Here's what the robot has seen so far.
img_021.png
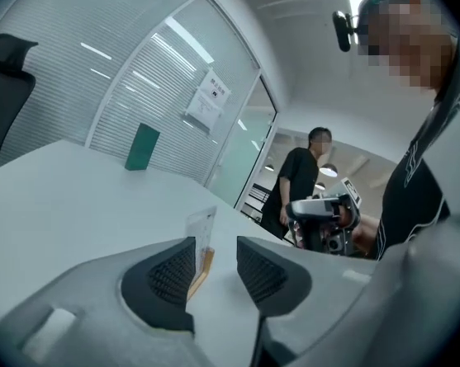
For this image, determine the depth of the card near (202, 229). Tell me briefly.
Somewhere near 0.18 metres.

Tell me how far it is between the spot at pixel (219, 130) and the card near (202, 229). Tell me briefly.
About 1.23 metres, straight-line.

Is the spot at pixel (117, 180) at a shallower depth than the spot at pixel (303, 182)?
Yes

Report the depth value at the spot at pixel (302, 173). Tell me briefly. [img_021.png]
Approximately 1.17 metres.

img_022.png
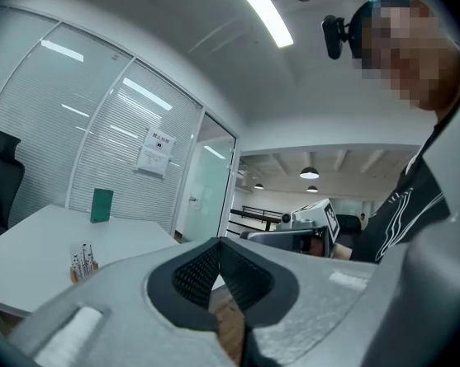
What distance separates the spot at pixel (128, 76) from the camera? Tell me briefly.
Roughly 0.80 metres from the viewpoint.

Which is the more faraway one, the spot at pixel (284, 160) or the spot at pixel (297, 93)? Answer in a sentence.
The spot at pixel (284, 160) lies farther out.

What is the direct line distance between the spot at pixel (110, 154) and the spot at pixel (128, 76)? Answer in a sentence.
The distance is about 0.88 metres.

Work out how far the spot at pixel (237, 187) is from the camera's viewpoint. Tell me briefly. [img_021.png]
Around 2.05 metres.

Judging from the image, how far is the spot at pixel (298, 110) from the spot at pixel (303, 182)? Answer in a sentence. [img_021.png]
It's about 1.71 metres.

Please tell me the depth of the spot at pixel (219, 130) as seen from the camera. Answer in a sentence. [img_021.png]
It's 1.23 metres away.

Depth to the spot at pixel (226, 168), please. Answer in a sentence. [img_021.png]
Its depth is about 1.63 metres.

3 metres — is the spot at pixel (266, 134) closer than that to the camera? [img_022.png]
Yes

